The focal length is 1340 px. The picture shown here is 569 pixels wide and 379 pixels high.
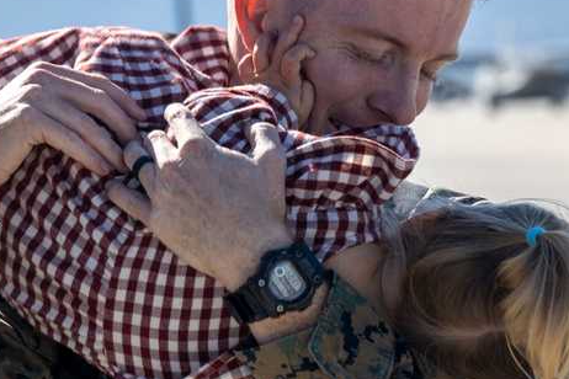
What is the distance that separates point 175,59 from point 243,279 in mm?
342

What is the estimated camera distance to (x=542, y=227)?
1559 mm

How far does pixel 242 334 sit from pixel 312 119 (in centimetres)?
30

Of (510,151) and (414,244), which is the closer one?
(414,244)

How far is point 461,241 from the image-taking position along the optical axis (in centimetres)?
156

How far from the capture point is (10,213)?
1605mm

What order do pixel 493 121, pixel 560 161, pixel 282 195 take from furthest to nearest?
pixel 493 121 → pixel 560 161 → pixel 282 195

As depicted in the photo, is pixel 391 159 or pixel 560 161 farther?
pixel 560 161

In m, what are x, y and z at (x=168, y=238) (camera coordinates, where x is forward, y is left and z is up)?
(1.43, 0.12, -0.05)

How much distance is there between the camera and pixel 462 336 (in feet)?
5.11

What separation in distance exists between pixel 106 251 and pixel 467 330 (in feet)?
1.38

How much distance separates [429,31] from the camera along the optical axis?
1.59 metres

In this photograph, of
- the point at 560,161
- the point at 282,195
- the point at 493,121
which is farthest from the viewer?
the point at 493,121

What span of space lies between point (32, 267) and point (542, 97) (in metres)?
76.1

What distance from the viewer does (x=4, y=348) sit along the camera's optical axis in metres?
1.67

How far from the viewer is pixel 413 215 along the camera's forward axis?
1593mm

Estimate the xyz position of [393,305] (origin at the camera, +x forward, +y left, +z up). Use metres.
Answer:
(1.57, -0.13, -0.14)

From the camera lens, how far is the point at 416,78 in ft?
5.27

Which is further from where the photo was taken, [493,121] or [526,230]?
[493,121]

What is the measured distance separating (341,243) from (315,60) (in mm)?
228

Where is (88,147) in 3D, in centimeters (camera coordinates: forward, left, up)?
(148, 22, 5)

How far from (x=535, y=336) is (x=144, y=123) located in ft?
1.65

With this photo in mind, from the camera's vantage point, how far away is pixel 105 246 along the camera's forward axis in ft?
4.89
